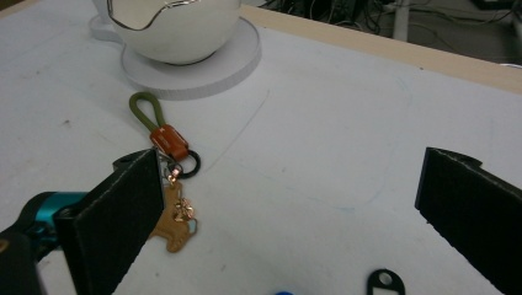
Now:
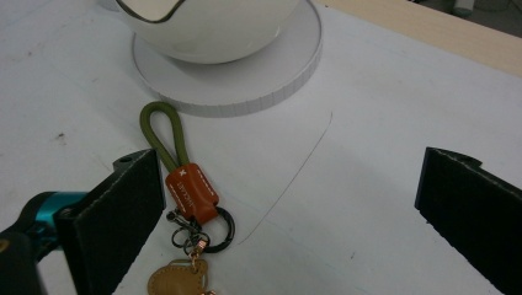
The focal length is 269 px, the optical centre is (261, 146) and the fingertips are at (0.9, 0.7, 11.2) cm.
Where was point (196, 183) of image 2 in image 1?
[172, 136]
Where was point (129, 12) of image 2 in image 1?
[121, 25]
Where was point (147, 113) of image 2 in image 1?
[134, 100]
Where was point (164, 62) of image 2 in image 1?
[145, 66]
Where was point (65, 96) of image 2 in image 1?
[69, 97]
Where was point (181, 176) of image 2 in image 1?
[161, 131]
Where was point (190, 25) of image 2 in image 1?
[164, 31]
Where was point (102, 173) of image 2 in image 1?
[101, 141]
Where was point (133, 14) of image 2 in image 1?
[124, 26]
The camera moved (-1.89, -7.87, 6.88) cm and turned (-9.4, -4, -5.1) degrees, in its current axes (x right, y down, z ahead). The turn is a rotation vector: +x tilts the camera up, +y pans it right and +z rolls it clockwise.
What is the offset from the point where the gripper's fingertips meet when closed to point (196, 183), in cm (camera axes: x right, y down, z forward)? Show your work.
Same point in image 1: (172, 136)
Lens distortion: small
With the camera's turn undone = (172, 136) rotated by (9.4, 4, 5.1) degrees = (194, 85)
Parallax in y = 85 − 183 = -98 px
Pixels from centre = 85 − 146 = -61 px
Depth = (focal length × move down − pixels from centre × move ahead) ÷ parallax = (269 × (-7.87) − (-61) × 6.88) ÷ (-98) = (-2117.03 − (-419.68)) ÷ (-98) = -1697.35 ÷ (-98) = 17.3 cm
Right of the camera = (x − centre x) × depth ÷ focal length = (196 − 261) × 17.3 ÷ 269 = -4.2 cm
Down from the camera = (y − centre y) × depth ÷ focal length = (183 − 146) × 17.3 ÷ 269 = 2.4 cm
From the fingertips = (right, down, depth) − fingertips = (-4.2, 2.4, 17.3) − (0.9, 0.7, 11.2) = (-5.1, 1.7, 6.1) cm
Would closing now pinch that exact spot? no
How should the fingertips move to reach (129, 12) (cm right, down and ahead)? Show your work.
Same point in image 1: (121, 25)
Lens distortion: small
With the camera's turn undone = (121, 25) rotated by (9.4, 4, 5.1) degrees = (146, -40)
Parallax in y = -40 − 12 = -52 px
Pixels from centre = -40 − 146 = -186 px
Depth = (focal length × move down − pixels from centre × move ahead) ÷ parallax = (269 × (-7.87) − (-186) × 6.88) ÷ (-52) = (-2117.03 − (-1279.68)) ÷ (-52) = -837.35 ÷ (-52) = 16.1 cm
Right of the camera = (x − centre x) × depth ÷ focal length = (129 − 261) × 16.1 ÷ 269 = -7.9 cm
Down from the camera = (y − centre y) × depth ÷ focal length = (12 − 146) × 16.1 ÷ 269 = -8.0 cm
From the fingertips = (right, down, depth) − fingertips = (-7.9, -8.0, 16.1) − (0.9, 0.7, 11.2) = (-8.8, -8.7, 4.9) cm
Would closing now pinch that exact spot? no
